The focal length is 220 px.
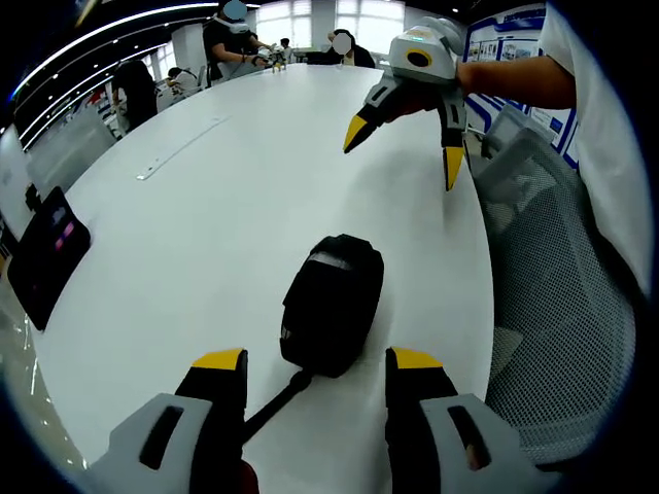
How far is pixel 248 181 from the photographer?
0.923 ft

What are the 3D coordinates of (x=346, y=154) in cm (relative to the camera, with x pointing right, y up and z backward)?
(3.7, 15.2, -32.7)

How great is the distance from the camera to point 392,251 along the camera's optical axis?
0.22 m

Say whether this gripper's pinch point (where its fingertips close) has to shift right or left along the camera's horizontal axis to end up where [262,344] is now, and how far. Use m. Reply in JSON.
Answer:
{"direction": "left", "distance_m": 0.054}

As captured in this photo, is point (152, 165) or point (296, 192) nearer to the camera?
point (296, 192)

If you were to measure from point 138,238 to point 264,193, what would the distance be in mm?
194

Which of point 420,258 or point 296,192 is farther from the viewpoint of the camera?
point 296,192

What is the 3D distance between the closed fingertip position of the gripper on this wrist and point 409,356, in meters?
0.04

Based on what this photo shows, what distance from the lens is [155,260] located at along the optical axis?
0.20 meters

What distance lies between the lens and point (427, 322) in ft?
0.57

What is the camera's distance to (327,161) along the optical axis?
1.031 ft

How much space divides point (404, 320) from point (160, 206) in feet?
1.16

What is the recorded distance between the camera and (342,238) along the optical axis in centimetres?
12.3

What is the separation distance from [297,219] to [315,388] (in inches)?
6.79

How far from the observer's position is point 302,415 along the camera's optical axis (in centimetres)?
12.8

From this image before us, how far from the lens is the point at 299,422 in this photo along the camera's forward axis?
0.408ft

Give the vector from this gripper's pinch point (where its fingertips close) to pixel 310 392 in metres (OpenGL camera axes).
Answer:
(-0.014, -0.051, -0.024)

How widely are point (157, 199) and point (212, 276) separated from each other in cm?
20.2

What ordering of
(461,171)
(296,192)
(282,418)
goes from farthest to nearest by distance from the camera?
(461,171), (296,192), (282,418)

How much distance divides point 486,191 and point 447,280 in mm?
243

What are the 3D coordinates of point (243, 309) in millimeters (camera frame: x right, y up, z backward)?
(-71, -53, -179)

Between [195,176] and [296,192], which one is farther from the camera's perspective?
[195,176]

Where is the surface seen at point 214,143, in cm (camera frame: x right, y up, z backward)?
(-22.1, 21.4, -36.4)

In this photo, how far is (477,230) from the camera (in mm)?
243

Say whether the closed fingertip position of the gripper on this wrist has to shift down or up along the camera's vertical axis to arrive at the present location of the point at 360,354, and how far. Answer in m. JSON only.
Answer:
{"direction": "down", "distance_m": 0.027}

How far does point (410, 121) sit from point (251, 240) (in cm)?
50.1

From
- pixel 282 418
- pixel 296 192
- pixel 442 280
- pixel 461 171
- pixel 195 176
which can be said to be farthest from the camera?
pixel 461 171
